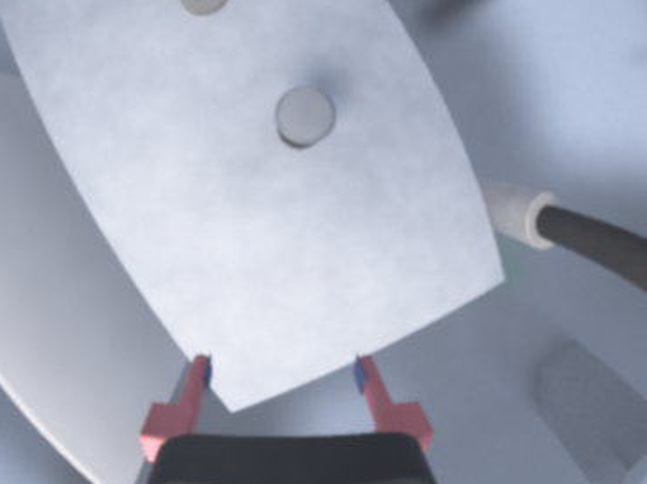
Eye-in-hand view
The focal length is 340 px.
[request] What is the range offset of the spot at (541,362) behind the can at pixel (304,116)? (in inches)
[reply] About 50.8 in
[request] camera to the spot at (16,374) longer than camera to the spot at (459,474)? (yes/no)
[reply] No
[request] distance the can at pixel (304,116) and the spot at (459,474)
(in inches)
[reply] About 94.9 in
